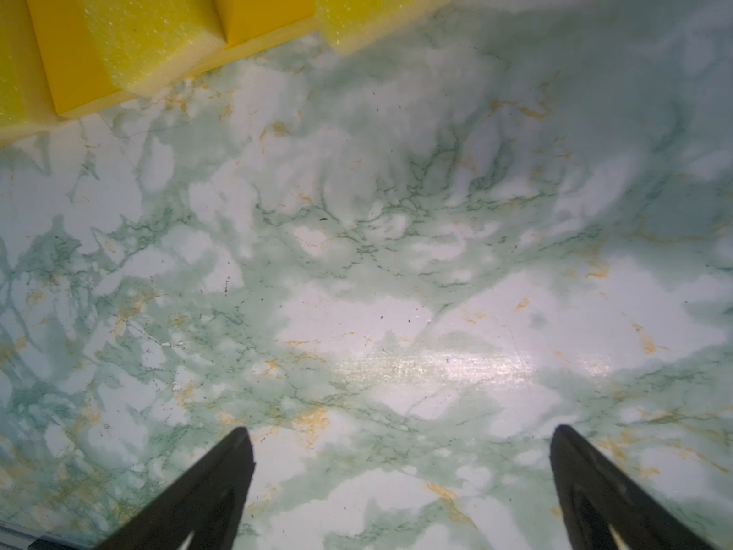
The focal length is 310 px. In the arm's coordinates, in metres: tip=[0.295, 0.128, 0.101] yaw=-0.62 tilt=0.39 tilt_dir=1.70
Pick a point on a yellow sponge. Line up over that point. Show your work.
Yellow sponge: at (264, 24)
Where the gripper would land: (435, 331)
Gap right in the picture ≈ -0.095 m
Gap up in the picture ≈ 0.157 m
Picture right, in the arm's axes = (cos(yaw), sin(yaw)) = (cos(-0.62), sin(-0.62)) = (0.814, -0.581)
Picture up, in the arm's axes = (-sin(yaw), cos(yaw)) = (0.581, 0.814)
Move = gap right * picture right + gap up * picture up = -0.095 * (0.814, -0.581) + 0.157 * (0.581, 0.814) = (0.014, 0.183) m
Goal = tip + move = (0.295, 0.128) + (0.014, 0.183) = (0.309, 0.311) m
Length of the move = sqrt(0.014^2 + 0.183^2) = 0.184 m
Already lined up (within 0.02 m)? 0.184 >= 0.02, so no
